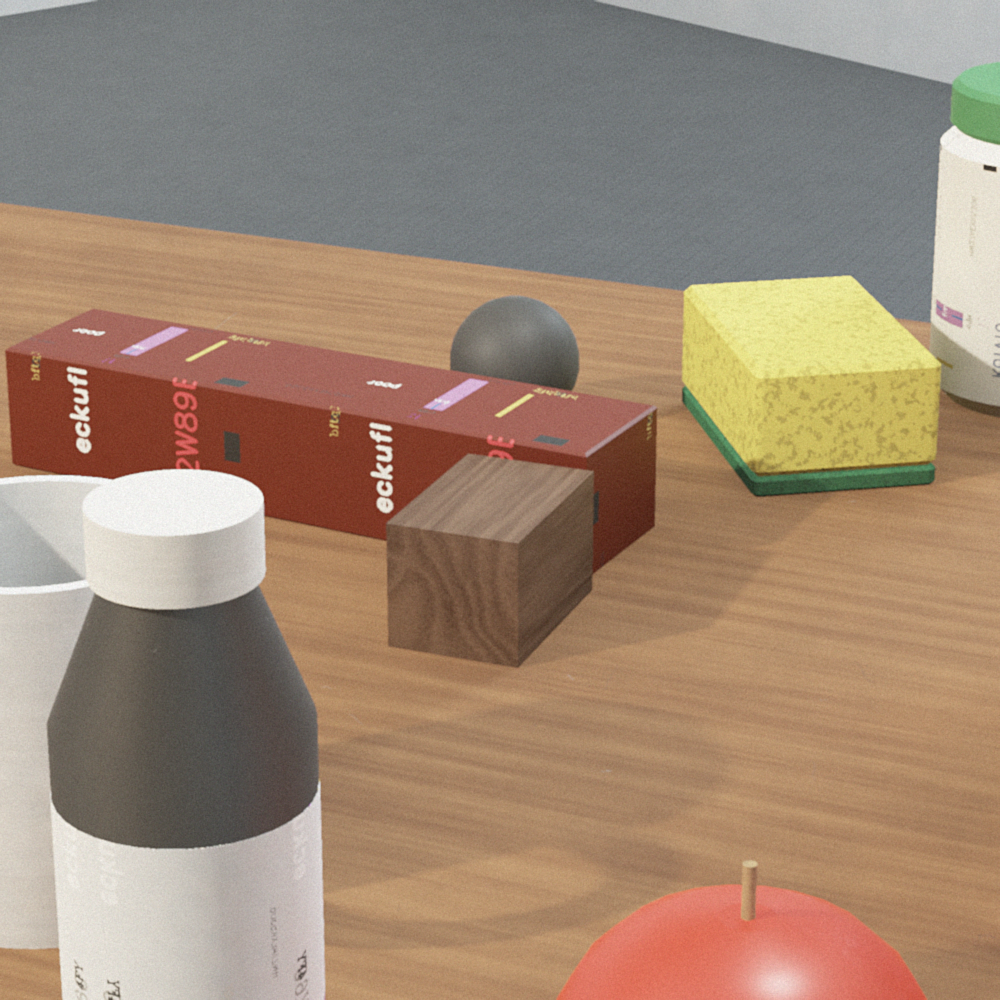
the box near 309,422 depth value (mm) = 828
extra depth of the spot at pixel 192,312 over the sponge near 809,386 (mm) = 173
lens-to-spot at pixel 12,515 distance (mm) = 651
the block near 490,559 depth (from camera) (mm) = 743
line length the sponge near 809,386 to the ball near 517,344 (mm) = 94
